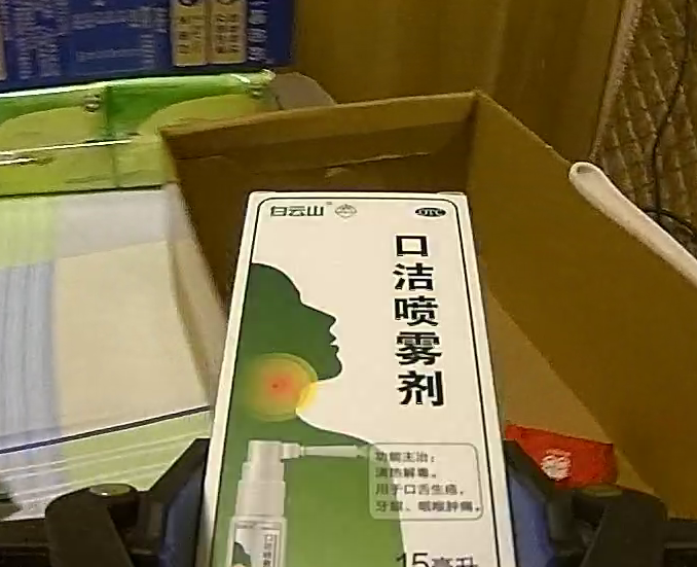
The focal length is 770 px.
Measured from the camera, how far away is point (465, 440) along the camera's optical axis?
0.133 meters

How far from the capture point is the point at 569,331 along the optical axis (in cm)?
43.9

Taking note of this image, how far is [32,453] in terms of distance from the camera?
0.388m

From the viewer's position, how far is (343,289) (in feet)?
0.525

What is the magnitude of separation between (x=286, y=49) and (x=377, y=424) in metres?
0.477

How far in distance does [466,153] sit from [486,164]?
0.019 meters

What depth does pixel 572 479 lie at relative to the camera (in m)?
0.366

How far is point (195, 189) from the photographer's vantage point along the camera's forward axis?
0.444 meters

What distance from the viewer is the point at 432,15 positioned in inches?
33.21

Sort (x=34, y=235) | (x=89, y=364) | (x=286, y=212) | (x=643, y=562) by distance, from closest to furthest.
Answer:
(x=643, y=562) → (x=286, y=212) → (x=89, y=364) → (x=34, y=235)

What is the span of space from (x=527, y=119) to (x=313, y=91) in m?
0.353

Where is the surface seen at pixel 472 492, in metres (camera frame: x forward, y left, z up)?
(0.125, -0.021, -0.035)

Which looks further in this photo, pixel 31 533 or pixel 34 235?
pixel 34 235

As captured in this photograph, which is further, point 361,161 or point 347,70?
point 347,70

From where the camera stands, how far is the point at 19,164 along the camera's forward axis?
1.850 ft

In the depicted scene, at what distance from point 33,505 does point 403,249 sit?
0.284 metres

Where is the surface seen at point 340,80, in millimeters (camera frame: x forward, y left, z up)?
(843, 9, 227)

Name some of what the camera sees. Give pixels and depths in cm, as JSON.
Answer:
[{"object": "desk", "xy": [44, 313], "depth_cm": 47.7}, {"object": "spray box", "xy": [358, 420], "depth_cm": 13.7}]
